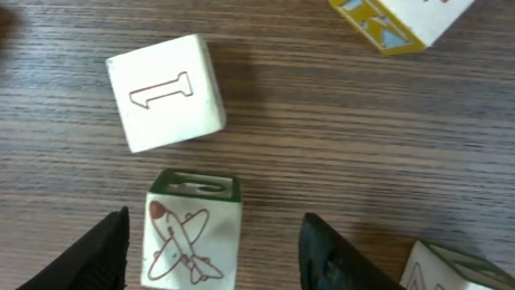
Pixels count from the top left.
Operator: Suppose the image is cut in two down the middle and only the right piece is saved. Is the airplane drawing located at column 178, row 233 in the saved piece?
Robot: No.
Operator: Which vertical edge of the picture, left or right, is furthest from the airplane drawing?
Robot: Right.
